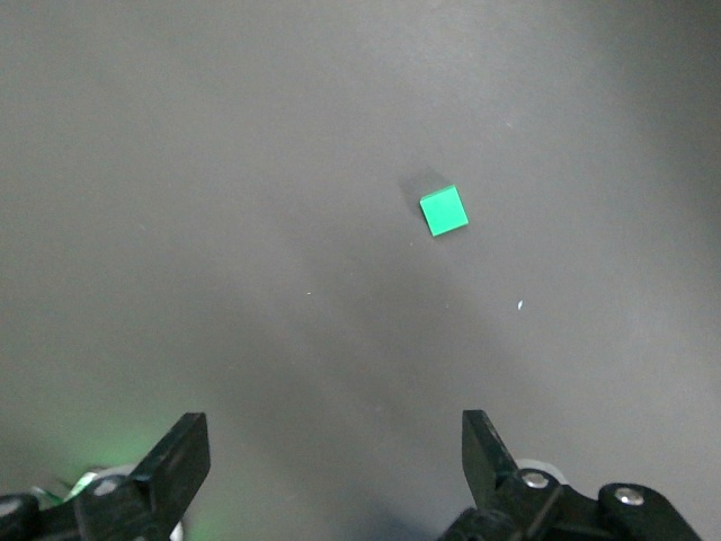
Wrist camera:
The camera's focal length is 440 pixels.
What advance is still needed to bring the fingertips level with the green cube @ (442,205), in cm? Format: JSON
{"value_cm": 25.4}
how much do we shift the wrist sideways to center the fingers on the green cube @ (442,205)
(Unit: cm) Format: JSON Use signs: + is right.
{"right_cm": 8.3}
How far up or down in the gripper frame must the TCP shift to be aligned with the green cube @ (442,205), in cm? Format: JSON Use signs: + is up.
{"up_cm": 10.5}
